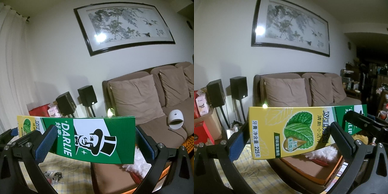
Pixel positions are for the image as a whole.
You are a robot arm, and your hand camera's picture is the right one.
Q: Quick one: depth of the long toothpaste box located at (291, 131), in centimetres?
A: 8.6 centimetres.
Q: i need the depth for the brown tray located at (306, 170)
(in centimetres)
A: 31.0 centimetres.
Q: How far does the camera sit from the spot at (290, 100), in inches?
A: 40.8 inches.
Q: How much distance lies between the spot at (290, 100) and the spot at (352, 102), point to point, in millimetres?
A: 1292 millimetres.
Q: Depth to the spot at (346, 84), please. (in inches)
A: 79.1 inches.
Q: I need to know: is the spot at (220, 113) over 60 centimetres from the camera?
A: Yes.
